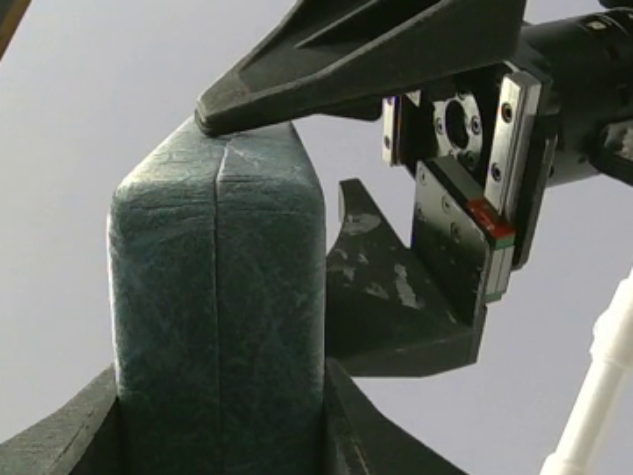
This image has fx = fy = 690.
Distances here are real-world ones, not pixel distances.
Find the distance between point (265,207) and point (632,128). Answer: 0.177 meters
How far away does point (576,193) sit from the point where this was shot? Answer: 0.749 meters
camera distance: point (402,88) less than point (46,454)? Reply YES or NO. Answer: NO
